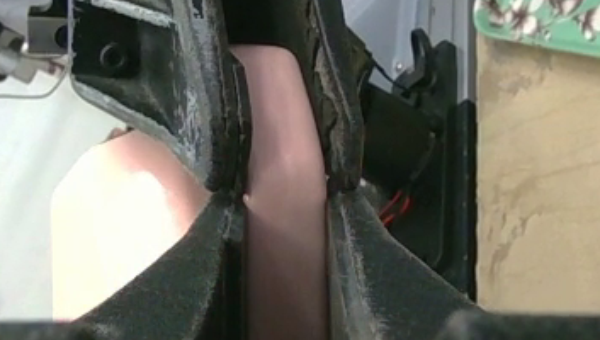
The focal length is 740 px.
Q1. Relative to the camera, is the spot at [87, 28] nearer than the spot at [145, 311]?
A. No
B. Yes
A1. A. No

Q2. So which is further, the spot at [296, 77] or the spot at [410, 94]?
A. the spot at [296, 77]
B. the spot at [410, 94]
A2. B. the spot at [410, 94]

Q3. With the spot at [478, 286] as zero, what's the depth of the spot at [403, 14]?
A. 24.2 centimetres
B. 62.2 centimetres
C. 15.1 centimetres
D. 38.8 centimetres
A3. A. 24.2 centimetres

